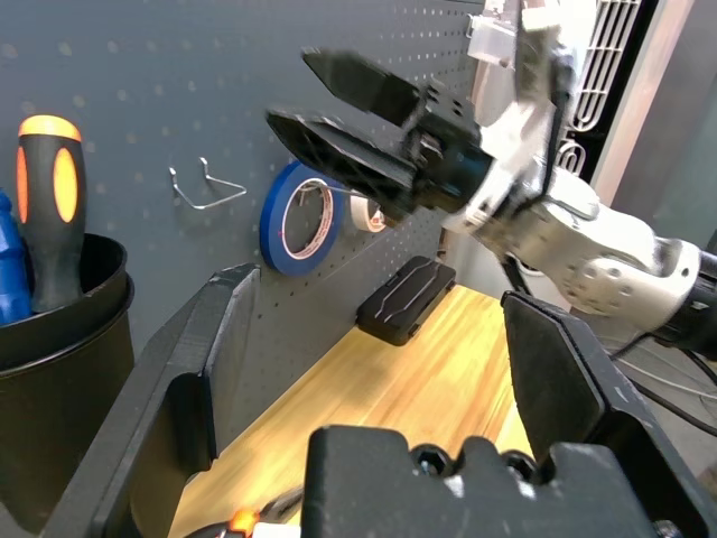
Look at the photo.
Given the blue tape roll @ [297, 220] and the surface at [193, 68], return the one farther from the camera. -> The blue tape roll @ [297, 220]
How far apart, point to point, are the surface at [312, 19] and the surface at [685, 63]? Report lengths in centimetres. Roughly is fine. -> 111 centimetres
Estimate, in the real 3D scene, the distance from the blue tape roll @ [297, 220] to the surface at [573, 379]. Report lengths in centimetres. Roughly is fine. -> 36 centimetres
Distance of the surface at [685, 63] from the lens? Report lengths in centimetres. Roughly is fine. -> 105 centimetres
